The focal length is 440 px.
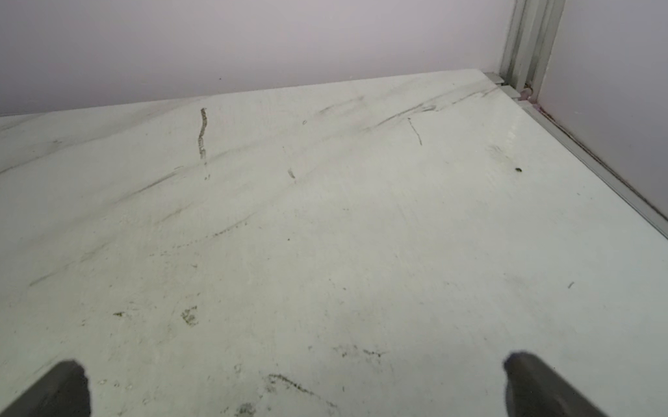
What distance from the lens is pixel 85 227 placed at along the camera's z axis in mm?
272

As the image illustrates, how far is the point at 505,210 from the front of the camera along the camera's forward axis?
0.986 feet

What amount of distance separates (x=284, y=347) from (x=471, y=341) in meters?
0.091

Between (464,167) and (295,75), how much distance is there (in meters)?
0.190

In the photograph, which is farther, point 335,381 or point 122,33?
point 122,33

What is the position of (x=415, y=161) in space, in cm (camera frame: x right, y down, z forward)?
(5.9, -3.5, 33.4)

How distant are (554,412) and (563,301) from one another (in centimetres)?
18.7

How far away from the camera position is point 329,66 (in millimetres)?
430

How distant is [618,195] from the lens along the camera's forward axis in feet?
1.035

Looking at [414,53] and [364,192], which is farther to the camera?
[414,53]

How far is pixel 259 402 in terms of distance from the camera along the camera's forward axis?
0.207 m

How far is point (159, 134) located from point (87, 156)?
0.186ft

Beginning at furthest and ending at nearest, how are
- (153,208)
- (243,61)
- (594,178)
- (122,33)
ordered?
(243,61) → (122,33) → (594,178) → (153,208)

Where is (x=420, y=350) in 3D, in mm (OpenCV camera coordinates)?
(40, 61, 230)

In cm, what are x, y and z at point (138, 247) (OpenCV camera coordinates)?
(-11.9, 2.1, 26.2)

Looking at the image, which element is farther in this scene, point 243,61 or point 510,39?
point 510,39

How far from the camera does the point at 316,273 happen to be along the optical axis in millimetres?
258

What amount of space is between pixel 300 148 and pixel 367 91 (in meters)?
0.107

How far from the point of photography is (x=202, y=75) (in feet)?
1.322

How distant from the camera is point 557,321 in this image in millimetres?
245

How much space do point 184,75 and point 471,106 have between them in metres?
0.267

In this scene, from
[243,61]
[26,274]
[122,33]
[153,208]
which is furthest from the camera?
[243,61]

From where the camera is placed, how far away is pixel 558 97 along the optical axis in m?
0.451
